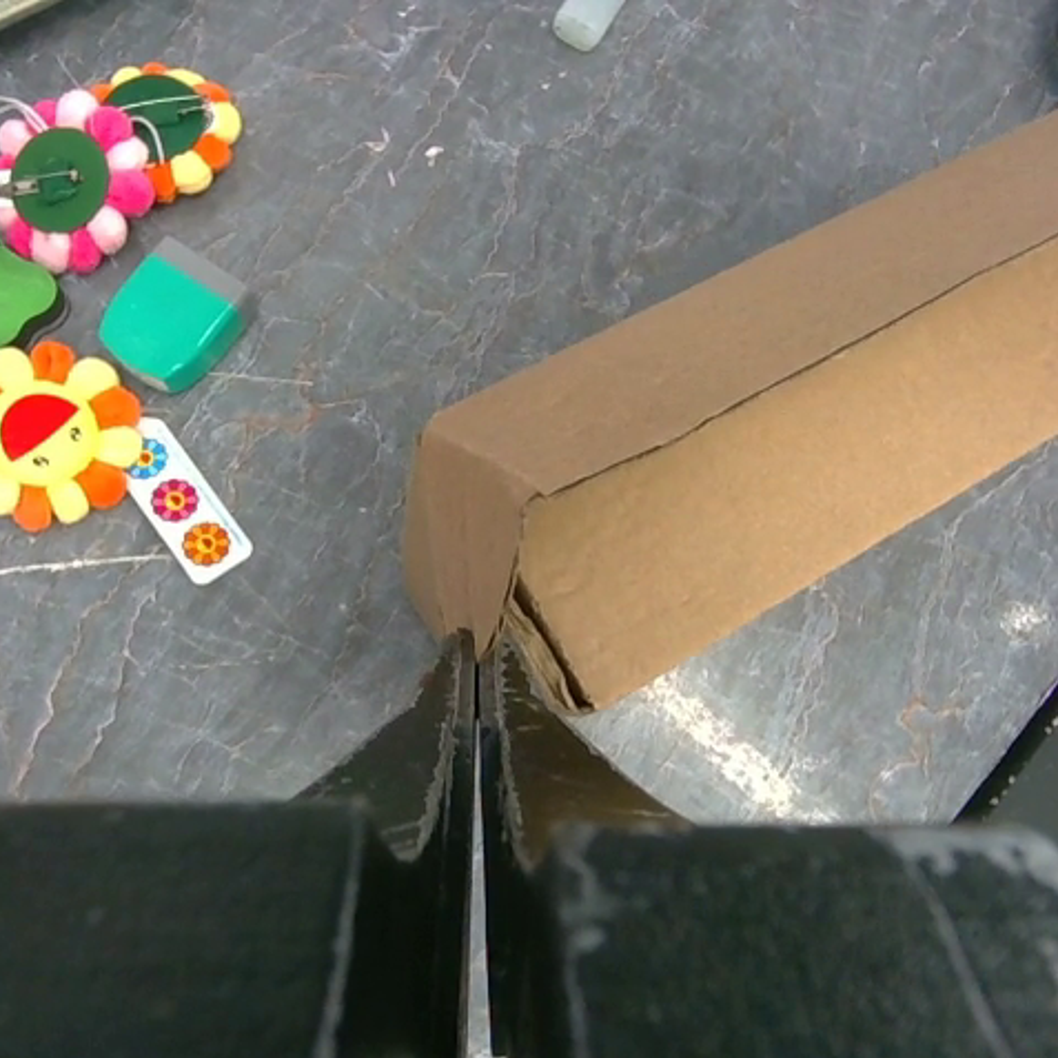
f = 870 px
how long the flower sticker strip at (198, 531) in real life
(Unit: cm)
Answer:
5.9 centimeters
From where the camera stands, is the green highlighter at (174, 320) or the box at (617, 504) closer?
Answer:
the box
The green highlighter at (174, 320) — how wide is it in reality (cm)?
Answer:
4.6 centimeters
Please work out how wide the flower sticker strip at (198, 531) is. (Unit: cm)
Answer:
2.6 centimeters
